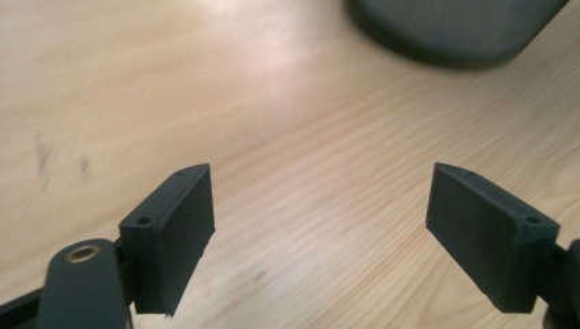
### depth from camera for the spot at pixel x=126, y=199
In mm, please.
165

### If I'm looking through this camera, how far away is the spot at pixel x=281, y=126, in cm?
20.6

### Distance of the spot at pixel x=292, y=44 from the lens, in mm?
259

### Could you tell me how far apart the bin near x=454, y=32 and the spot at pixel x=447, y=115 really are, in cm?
6.8

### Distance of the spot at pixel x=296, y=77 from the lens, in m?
0.236

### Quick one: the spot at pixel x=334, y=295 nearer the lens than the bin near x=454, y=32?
yes

